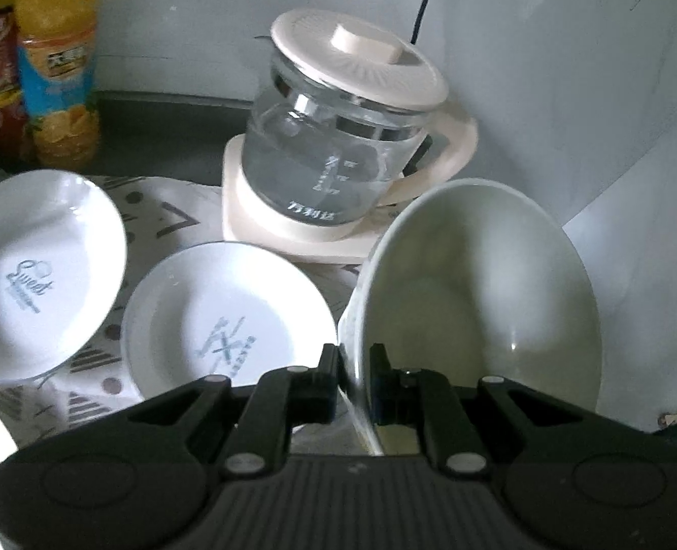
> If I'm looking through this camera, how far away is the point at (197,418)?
Approx. 74 mm.
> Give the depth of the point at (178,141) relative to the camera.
Approx. 375 mm.
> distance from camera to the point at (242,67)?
Approx. 353 mm.
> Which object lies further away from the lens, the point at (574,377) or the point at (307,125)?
The point at (307,125).
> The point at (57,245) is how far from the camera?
Approx. 278 mm.
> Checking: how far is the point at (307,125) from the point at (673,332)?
Approx. 813 mm.
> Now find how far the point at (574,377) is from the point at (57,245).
Approx. 408 mm.
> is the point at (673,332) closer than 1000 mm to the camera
Yes.
